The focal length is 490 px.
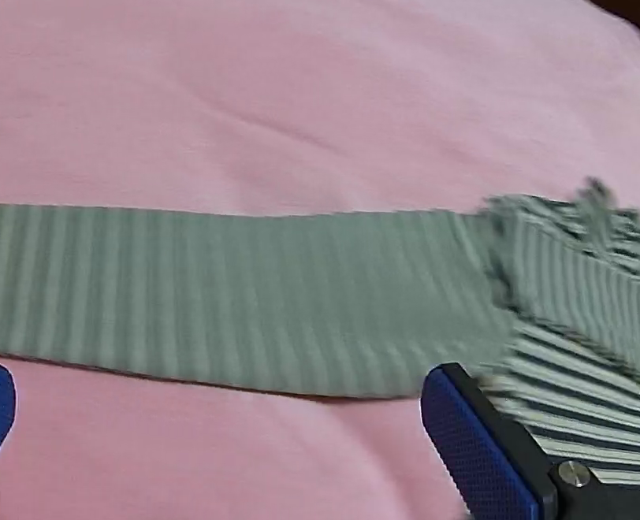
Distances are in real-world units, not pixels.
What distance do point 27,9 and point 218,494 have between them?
0.49 meters

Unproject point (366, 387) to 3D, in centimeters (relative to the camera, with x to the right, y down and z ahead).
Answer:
(3.1, 7.8, 29.2)

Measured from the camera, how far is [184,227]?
0.31 meters

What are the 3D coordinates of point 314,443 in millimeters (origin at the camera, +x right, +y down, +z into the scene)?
(1, 106, 266)

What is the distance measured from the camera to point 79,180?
306mm

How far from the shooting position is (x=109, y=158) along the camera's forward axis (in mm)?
327

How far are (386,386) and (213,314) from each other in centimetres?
11.7

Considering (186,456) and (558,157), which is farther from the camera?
(558,157)

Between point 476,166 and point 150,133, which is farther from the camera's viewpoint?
point 476,166

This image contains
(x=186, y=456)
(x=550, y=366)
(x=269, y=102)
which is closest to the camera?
(x=186, y=456)

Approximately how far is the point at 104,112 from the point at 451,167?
0.32 m

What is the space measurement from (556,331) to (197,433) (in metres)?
0.29

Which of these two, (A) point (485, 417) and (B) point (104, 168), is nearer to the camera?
(A) point (485, 417)

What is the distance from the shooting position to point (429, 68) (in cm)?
55.7

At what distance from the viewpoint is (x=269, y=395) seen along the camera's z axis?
0.894ft

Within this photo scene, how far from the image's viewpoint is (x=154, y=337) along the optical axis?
261 millimetres

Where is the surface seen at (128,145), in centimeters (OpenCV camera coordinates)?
(-14.3, -8.7, 34.0)

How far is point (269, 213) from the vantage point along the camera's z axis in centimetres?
35.0

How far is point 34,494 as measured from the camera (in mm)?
195

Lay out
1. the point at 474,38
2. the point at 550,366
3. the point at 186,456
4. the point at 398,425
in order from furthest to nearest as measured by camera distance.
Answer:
the point at 474,38 → the point at 550,366 → the point at 398,425 → the point at 186,456

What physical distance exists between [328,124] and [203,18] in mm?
196

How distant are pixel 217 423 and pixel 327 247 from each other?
146mm

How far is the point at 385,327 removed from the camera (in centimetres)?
31.9
